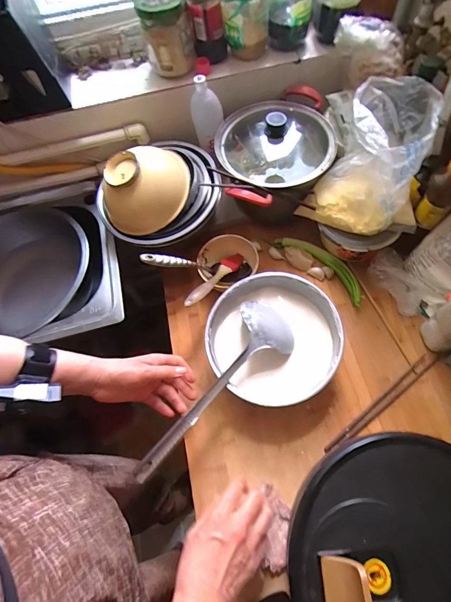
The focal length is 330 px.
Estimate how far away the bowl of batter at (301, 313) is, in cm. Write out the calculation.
Opposite edges: (204, 339), (344, 339)
Physical size across the view ≈ 24.7 cm
Size in pixels = 344 − 204 = 140 px
Depth = focal length × physical size ÷ size in pixels = 330 × 24.7 ÷ 140 = 58.2 cm
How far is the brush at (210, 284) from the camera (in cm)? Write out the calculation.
Opposite edges: (184, 303), (241, 256)
Physical size across the view ≈ 14.1 cm
Size in pixels = √((241 − 184)² + (303 − 256)²) = 74 px
Depth = focal length × physical size ÷ size in pixels = 330 × 14.1 ÷ 74 = 62.9 cm
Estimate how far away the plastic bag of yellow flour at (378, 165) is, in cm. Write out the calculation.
Opposite edges: (413, 76), (347, 231)
Physical size across the view ≈ 28.9 cm
Size in pixels = √((413 − 347)² + (231 − 76)²) = 168 px
Depth = focal length × physical size ÷ size in pixels = 330 × 28.9 ÷ 168 = 56.8 cm
